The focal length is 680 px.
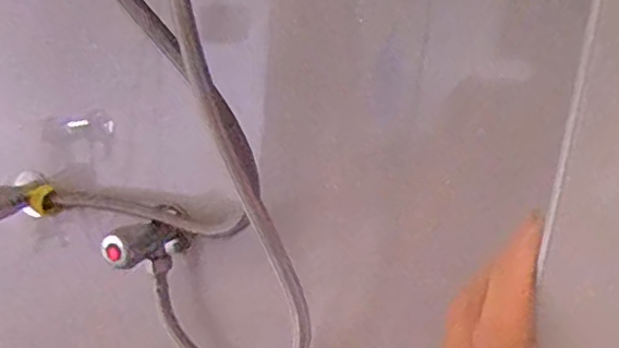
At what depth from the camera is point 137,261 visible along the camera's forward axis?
1.919 ft

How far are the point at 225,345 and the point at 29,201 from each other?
0.236 m

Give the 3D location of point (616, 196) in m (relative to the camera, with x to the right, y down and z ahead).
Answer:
(0.569, 0.042, 1.225)

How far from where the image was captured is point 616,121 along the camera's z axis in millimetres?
1167

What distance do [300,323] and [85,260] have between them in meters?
0.495

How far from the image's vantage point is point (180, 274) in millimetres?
599

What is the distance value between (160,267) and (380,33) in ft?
1.201

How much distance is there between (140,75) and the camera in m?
0.807

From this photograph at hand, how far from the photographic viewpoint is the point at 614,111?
113.5cm

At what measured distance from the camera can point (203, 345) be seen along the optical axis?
0.631 m

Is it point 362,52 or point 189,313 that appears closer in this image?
point 189,313

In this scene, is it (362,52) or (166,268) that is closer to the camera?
(166,268)

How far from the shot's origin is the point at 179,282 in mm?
605

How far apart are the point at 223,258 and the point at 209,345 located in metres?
0.113

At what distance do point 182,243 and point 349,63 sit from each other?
293 mm

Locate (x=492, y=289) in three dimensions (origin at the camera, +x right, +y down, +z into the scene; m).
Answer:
(0.061, 0.039, 0.224)

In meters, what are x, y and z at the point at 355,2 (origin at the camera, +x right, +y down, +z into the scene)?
(0.051, -0.188, 0.751)

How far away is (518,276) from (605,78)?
3.643 feet

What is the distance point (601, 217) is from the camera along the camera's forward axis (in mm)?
1186

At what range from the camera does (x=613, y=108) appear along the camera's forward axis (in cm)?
114.4
